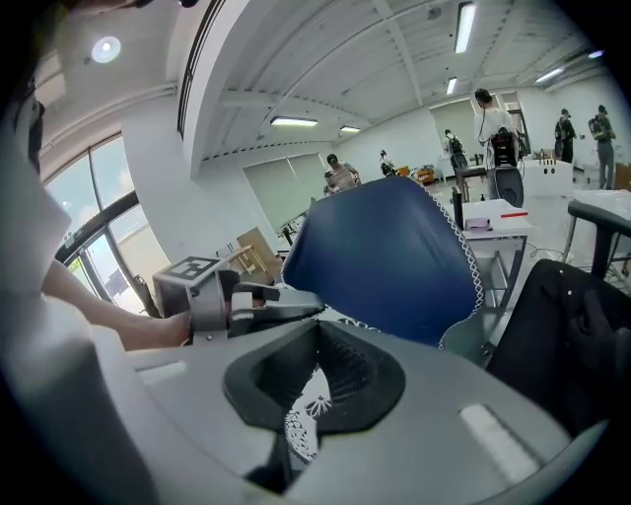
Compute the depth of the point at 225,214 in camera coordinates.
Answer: 2.87 m
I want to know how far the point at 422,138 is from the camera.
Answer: 3.39 m
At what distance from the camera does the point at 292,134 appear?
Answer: 3.36 m
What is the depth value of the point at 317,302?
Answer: 0.17 m
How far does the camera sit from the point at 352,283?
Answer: 0.32 m
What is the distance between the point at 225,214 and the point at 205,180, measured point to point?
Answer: 0.85 m
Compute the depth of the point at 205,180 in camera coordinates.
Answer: 2.53 m
